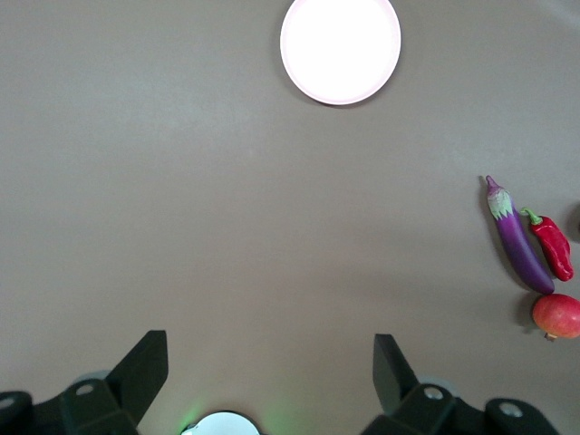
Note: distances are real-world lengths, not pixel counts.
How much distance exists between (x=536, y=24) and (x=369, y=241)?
463 millimetres

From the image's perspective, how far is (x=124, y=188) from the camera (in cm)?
64.4

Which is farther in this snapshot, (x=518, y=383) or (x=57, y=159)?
(x=518, y=383)

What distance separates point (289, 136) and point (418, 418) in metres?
0.572

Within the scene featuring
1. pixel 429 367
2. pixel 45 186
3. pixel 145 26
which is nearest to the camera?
pixel 145 26

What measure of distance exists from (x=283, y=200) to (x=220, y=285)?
0.204 metres

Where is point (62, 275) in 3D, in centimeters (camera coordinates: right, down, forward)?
(-44.7, 10.4, 67.4)

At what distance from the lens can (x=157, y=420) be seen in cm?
72.7

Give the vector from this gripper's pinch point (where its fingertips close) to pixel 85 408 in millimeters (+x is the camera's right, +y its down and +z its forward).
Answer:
(-46, -11, -69)

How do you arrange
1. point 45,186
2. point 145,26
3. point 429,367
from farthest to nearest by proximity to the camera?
1. point 429,367
2. point 45,186
3. point 145,26

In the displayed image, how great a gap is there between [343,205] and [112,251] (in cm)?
44.3

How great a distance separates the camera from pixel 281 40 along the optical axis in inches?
22.67

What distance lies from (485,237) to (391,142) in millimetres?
253

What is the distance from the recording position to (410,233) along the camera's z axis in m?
0.652

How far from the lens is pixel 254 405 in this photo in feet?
2.353

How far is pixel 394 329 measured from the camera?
2.241 ft

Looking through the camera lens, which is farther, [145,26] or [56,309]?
[56,309]

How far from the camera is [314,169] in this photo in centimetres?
63.4

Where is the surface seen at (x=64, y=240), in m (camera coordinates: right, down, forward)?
(-0.434, 0.037, 0.662)

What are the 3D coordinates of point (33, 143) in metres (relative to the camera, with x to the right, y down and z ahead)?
(-0.472, -0.141, 0.633)

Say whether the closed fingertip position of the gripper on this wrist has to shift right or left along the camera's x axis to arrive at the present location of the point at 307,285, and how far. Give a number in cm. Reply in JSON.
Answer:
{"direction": "right", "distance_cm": 3.9}

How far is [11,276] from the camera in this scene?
26.58 inches

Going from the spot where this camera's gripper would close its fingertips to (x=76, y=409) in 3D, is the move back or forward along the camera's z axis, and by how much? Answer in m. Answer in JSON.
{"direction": "back", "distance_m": 0.069}

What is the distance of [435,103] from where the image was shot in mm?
613

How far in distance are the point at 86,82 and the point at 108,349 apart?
1.674 feet

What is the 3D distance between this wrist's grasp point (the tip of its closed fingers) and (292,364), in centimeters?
58.0

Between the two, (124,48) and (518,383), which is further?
(518,383)
